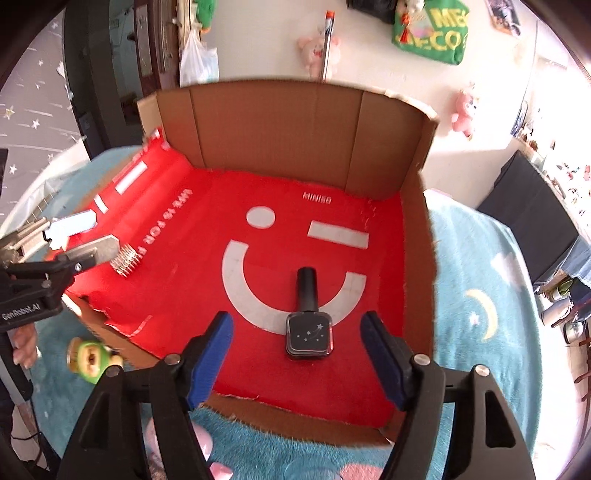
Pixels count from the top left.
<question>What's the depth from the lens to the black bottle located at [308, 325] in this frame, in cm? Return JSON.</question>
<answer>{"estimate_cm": 15.8}</answer>
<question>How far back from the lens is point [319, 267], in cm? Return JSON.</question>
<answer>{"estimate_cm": 21.3}</answer>
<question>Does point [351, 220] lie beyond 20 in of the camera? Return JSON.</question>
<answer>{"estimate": false}</answer>
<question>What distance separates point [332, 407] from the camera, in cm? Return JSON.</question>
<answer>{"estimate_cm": 13.7}</answer>
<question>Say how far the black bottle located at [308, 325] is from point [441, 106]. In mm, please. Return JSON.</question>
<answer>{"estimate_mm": 1185}</answer>
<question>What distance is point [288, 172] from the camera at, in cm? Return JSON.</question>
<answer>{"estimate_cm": 28.0}</answer>
